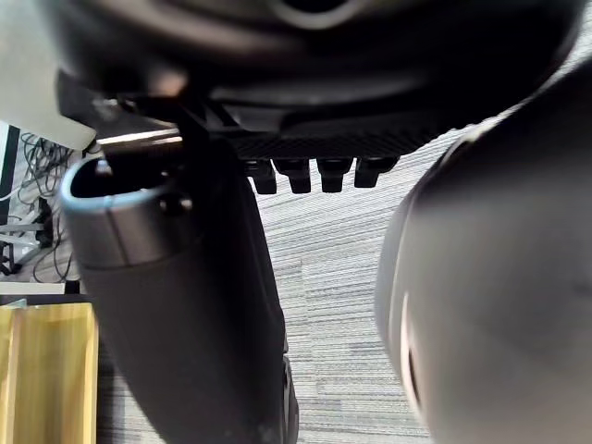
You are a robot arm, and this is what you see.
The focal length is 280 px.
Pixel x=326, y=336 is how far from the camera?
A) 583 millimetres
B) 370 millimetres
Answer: A)
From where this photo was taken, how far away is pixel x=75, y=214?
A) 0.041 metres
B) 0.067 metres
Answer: A)
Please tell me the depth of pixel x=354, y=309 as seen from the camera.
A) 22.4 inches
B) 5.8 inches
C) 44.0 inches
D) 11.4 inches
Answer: A)
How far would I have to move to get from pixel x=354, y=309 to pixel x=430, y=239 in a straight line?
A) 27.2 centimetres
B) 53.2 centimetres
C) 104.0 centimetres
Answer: B)
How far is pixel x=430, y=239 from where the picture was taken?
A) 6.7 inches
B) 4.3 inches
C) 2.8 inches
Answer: C)
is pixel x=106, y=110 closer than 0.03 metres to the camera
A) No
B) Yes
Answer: A)
